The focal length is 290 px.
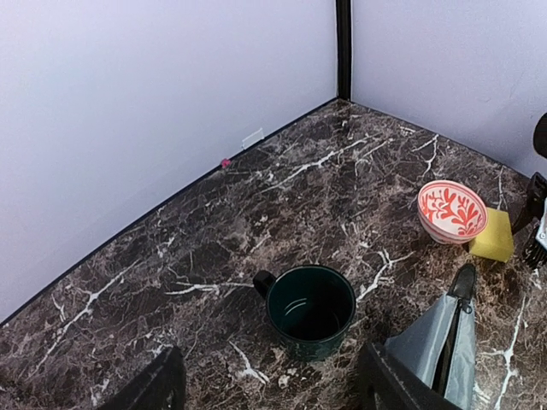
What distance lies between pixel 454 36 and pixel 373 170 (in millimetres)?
388

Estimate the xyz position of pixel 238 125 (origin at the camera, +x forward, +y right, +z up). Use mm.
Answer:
(621, -60, 176)

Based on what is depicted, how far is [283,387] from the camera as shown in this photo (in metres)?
0.287

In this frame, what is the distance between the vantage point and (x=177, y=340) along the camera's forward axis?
34.1 cm

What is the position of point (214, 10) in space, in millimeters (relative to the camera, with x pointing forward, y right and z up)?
(449, -96, 357)

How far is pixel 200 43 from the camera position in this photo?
466 mm

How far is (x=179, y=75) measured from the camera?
0.472 metres

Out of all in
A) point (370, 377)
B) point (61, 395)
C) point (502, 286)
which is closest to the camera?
point (370, 377)

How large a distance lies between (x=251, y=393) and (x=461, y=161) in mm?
579

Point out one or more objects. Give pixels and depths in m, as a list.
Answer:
- sponge (491, 235): 0.348 m
- dark green cup (308, 309): 0.338 m

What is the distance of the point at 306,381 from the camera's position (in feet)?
0.946

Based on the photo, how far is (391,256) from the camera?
0.391 metres

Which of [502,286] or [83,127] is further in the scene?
[83,127]

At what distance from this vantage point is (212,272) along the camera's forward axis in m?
0.413

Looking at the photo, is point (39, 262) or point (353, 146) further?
point (353, 146)

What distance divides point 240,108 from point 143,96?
22.3 centimetres

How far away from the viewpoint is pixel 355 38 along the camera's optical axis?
69.6 cm

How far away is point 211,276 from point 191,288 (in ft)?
0.110
